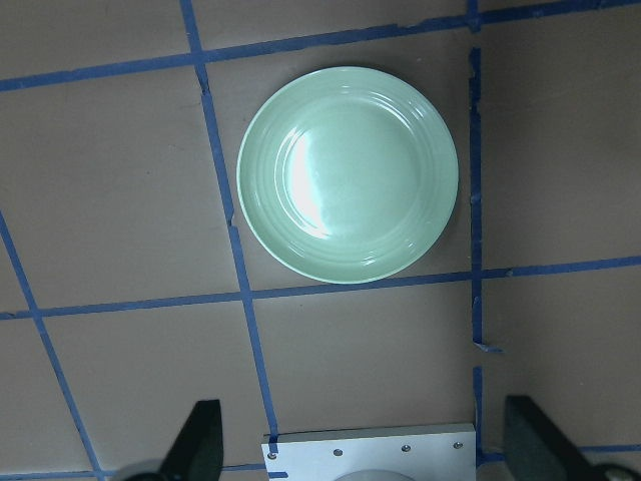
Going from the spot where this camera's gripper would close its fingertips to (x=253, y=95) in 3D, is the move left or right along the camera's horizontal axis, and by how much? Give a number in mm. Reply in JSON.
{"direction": "left", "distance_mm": 76}

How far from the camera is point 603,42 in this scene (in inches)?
15.23

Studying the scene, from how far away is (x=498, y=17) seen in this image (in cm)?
38.4

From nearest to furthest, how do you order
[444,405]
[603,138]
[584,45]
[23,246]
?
[584,45]
[603,138]
[23,246]
[444,405]

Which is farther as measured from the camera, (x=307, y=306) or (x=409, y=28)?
(x=307, y=306)

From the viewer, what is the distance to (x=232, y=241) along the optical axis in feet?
1.55

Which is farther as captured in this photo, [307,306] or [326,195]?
[307,306]

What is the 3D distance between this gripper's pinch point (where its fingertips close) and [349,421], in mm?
420

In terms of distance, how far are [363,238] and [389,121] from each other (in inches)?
4.54

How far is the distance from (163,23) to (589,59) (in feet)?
1.20

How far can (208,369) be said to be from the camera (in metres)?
0.53

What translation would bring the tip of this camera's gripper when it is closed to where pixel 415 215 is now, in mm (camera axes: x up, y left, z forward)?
(81, -74, 282)

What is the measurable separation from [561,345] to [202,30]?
1.555ft

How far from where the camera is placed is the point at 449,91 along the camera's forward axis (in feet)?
1.34

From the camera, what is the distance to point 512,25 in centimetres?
38.6

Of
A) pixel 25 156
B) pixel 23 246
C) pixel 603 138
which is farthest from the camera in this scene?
pixel 23 246

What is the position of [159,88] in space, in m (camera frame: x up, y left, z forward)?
(0.137, 0.150, 0.420)

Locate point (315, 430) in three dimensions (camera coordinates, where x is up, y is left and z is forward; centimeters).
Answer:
(-22.9, 1.1, 55.7)

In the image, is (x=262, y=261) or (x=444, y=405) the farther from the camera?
(x=444, y=405)

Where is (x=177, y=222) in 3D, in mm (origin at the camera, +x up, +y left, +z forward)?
(17, 148, 468)

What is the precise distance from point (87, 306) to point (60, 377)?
0.365 feet

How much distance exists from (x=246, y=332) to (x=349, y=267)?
141 mm

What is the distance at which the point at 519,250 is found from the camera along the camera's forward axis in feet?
1.51

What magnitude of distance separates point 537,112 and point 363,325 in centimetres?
26.8

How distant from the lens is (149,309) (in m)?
0.51

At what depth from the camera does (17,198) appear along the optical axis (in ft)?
1.53

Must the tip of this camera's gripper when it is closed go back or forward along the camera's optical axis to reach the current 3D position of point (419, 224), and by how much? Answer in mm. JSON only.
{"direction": "forward", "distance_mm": 283}
